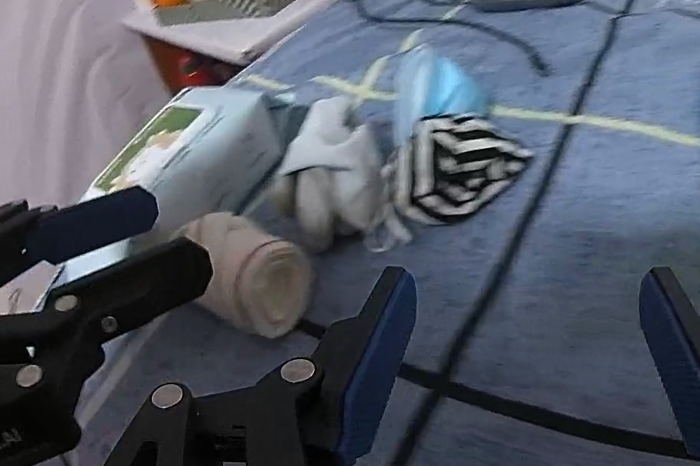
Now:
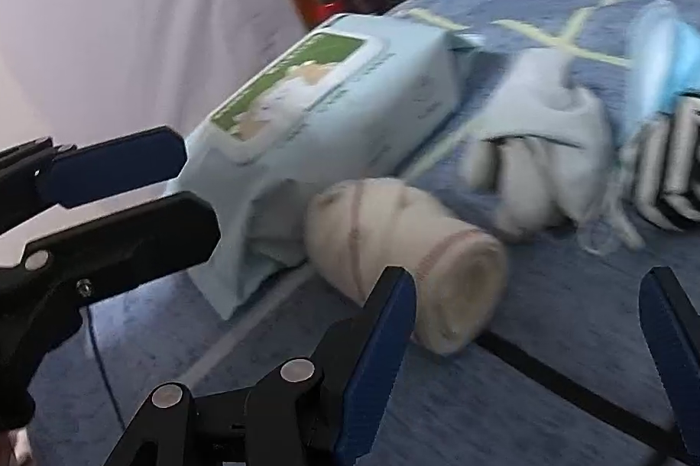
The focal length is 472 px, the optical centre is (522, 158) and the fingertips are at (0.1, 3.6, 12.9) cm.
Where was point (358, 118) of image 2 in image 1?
[200, 171]
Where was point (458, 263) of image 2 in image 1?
[264, 265]
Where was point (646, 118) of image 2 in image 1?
[404, 141]
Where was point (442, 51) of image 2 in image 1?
[261, 110]
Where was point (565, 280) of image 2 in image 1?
[357, 273]
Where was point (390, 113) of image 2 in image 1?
[225, 164]
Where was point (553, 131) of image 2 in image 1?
[328, 161]
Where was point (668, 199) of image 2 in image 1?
[422, 201]
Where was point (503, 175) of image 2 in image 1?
[297, 199]
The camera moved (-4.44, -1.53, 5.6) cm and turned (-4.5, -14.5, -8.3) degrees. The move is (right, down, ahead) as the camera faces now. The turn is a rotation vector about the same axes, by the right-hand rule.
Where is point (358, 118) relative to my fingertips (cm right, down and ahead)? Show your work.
In image 1: (200, 171)
Lens distortion: too large to triangulate
Depth by eye ≈ 19.0 cm
Right of the camera ≈ -6.9 cm
Down from the camera ≈ -1.7 cm
From the fingertips = (right, down, depth) - fingertips = (-6.9, -1.7, 19.0) - (0.1, 3.6, 12.9) = (-7.0, -5.3, 6.1) cm
Between the fingers? no
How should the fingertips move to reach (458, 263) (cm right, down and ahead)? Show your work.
In image 1: (264, 265)
Lens distortion: too large to triangulate
Depth by eye ≈ 13.8 cm
Right of the camera = (x - centre x) * depth / focal length = (458 - 522) * 13.8 / 472 = -1.9 cm
Down from the camera = (y - centre y) * depth / focal length = (263 - 158) * 13.8 / 472 = 3.1 cm
From the fingertips = (right, down, depth) - fingertips = (-1.9, 3.1, 13.8) - (0.1, 3.6, 12.9) = (-2.0, -0.5, 0.9) cm
Between the fingers? maybe
